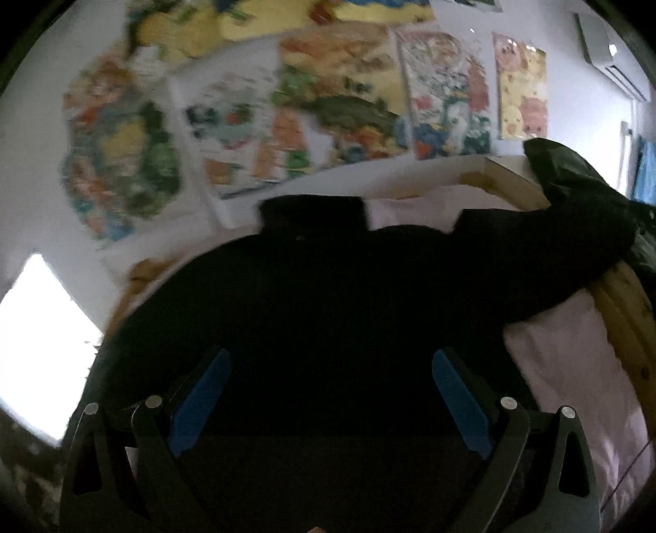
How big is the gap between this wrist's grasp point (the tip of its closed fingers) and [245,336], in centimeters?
26.9

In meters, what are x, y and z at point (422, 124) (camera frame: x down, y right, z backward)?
(-0.397, 0.247, -0.535)

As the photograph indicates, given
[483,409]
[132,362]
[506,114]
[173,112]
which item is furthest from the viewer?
[506,114]

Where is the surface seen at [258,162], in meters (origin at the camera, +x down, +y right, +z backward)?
(-0.281, -0.174, -0.557)

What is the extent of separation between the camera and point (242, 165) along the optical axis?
55.5 centimetres

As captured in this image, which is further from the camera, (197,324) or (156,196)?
(156,196)

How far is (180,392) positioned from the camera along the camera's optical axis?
7.4 centimetres

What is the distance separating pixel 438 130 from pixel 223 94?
553mm

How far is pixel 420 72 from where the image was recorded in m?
0.440

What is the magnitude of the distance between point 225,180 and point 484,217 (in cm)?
59.2

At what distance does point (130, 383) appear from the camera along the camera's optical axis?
0.295 meters

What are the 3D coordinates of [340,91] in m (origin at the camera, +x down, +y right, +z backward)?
(-0.434, 0.027, -0.469)

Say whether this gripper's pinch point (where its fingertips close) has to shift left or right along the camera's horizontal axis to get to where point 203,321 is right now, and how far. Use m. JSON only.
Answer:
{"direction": "left", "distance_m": 0.210}

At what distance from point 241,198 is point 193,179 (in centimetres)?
14.6

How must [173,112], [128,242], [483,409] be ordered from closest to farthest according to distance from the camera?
[483,409]
[173,112]
[128,242]

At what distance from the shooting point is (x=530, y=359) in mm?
263

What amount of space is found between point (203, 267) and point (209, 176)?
0.870 ft

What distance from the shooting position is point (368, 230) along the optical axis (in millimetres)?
473

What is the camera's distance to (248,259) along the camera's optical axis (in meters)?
0.459

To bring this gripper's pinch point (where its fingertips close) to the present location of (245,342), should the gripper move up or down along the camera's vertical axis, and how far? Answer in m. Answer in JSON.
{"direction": "down", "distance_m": 0.065}

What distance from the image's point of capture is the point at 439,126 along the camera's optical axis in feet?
1.765

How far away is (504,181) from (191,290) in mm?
789

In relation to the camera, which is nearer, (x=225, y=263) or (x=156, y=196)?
(x=225, y=263)

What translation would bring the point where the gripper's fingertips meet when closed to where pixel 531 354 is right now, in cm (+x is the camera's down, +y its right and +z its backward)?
(8.0, 29.9, -13.5)

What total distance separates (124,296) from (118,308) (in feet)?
0.154

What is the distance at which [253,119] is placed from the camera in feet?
1.604

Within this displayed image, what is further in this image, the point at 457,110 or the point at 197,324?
the point at 457,110
